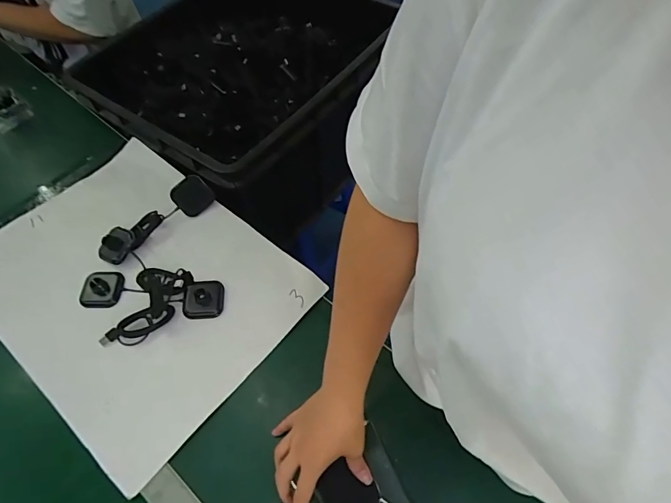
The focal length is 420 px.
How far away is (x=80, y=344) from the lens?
610mm

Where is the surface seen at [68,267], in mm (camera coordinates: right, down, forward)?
(-433, 27, 688)

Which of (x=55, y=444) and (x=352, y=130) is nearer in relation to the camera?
(x=352, y=130)

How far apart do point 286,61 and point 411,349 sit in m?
0.708

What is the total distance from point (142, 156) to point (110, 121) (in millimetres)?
116

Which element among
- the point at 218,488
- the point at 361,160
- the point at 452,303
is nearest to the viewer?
the point at 452,303

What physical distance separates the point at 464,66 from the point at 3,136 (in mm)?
939

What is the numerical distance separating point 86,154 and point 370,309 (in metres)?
0.716

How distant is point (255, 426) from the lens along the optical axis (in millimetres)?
558

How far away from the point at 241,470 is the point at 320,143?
617 mm

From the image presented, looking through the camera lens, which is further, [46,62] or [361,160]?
[46,62]

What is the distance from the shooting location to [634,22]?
0.162 metres

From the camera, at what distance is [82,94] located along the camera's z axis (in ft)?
2.781

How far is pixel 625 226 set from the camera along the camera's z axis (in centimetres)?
17.1

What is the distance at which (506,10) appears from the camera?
0.623ft

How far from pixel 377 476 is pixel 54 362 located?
46.3 centimetres

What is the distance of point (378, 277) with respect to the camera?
1.347 ft

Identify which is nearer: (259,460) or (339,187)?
(259,460)

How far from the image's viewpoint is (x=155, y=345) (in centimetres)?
62.1

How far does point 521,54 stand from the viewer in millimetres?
191

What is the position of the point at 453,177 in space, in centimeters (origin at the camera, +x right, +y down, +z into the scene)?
(6.6, -4.1, 23.8)

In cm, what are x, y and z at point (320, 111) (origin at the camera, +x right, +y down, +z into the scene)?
(-2.8, -26.7, 81.0)

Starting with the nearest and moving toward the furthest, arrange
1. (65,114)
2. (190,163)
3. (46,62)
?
(190,163)
(65,114)
(46,62)
